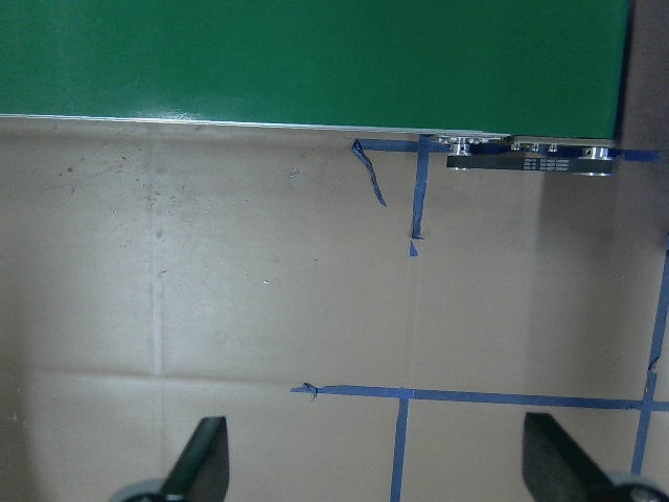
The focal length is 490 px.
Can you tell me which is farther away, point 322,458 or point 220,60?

point 322,458

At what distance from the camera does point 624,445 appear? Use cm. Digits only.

48.4

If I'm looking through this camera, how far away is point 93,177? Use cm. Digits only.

45.6

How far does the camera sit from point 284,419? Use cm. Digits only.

49.0

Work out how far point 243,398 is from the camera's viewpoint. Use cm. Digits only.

48.7

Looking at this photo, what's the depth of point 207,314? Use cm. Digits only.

47.5

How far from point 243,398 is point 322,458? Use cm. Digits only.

10.2

